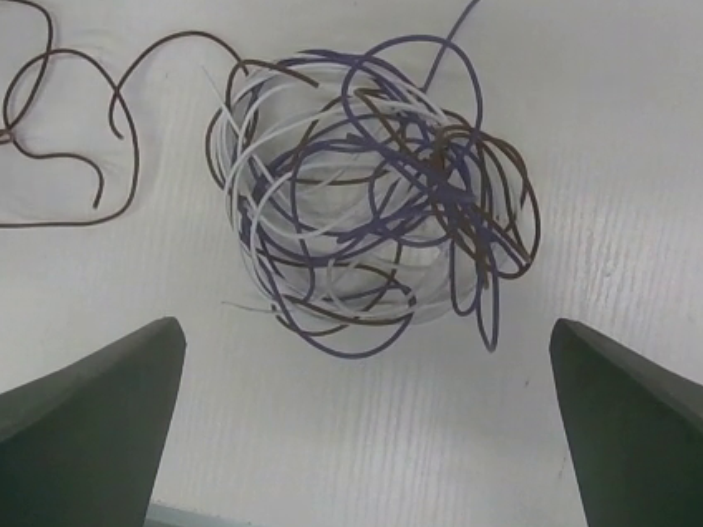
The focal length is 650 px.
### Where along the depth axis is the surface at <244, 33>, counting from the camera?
It's roughly 28.3 centimetres from the lens.

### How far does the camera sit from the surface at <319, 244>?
It's 28.0 centimetres away.

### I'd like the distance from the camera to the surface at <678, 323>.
That's 25.2 centimetres.

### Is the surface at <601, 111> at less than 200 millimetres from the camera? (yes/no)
No.

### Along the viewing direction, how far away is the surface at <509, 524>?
Approximately 26.7 centimetres.

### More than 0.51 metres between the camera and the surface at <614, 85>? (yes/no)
No.

